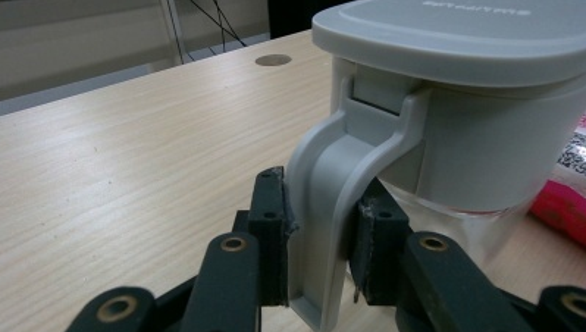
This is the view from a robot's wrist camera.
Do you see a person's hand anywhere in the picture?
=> No, there is no person's hand in view.
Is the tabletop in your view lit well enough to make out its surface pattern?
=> Yes, the light is bright enough to show the wood grain on the tabletop.
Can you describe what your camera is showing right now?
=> My two black gripper fingers are on either side of the grey handle of a lidded container with a clear lower part. It is on a light wood-grain table, with a pink item with a black-and-white printed code partly visible at the right edge. Behind the table there is a pale wall and some dark cables.
Depth estimate for the spot at pixel (x=141, y=85), please. Measure in centimetres. Tell me briefly.
=> Close to 37.8 cm.
For the log: distance between the grey handle @ (x=320, y=187) and the container @ (x=483, y=119) in centimetres? Tell me briefly.
=> My estimate is 3.8 cm.
distance from the spot at pixel (x=159, y=290) to the spot at pixel (x=22, y=175) in centimetres? Tell me briefly.
=> They're about 16.8 cm apart.
i need the depth for the grey handle @ (x=320, y=187)
Measure in centimetres. Tell me briefly.
=> Its depth is about 7.7 cm.
